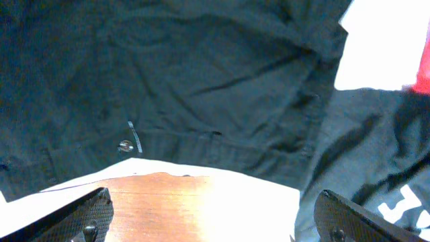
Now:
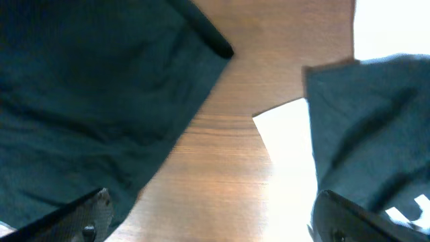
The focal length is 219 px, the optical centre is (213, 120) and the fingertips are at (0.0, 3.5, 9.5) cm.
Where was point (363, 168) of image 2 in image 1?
[339, 180]
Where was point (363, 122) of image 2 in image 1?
[340, 140]
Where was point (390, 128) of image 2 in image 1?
[361, 147]
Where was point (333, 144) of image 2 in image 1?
[316, 159]
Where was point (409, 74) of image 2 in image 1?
[374, 104]
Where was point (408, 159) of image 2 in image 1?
[373, 173]
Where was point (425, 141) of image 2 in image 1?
[387, 158]
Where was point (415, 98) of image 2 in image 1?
[379, 123]
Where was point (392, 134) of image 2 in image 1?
[362, 151]
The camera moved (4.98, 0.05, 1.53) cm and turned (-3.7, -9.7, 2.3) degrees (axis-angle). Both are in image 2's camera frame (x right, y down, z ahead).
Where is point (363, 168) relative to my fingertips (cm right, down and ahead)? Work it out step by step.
In image 1: (339, 180)
Lens distortion: small
Without the rotation = (339, 180) rotated by (3.7, 9.7, -2.3) degrees = (394, 165)
Shift in x = 394 − 363 = 31 px
Pixels from centre = 394 − 213 = 181 px
Depth = (focal length × move right − pixels from centre × move ahead) / shift = (219 × 4.98 − 181 × 1.53) / 31 = (1090.62 − 276.93) / 31 = 813.69 / 31 = 26.2 cm
Right of the camera ≈ 18.2 cm
Down from the camera ≈ 5.8 cm
Offset = (right, down, depth) − fingertips = (18.2, 5.8, 26.2) − (0.0, 3.5, 9.5) = (18.2, 2.3, 16.7) cm
Between the fingers? no
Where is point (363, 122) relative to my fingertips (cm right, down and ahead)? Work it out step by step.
In image 1: (340, 140)
Lens distortion: small
Without the rotation = (340, 140) rotated by (3.7, 9.7, -2.3) degrees = (395, 121)
Shift in x = 395 − 363 = 32 px
Pixels from centre = 395 − 213 = 182 px
Depth = (focal length × move right − pixels from centre × move ahead) / shift = (219 × 4.98 − 182 × 1.53) / 32 = (1090.62 − 278.46) / 32 = 812.16 / 32 = 25.4 cm
Right of the camera ≈ 17.6 cm
Down from the camera ≈ 0.2 cm
Offset = (right, down, depth) − fingertips = (17.6, 0.2, 25.4) − (0.0, 3.5, 9.5) = (17.6, -3.3, 15.9) cm
Between the fingers? no
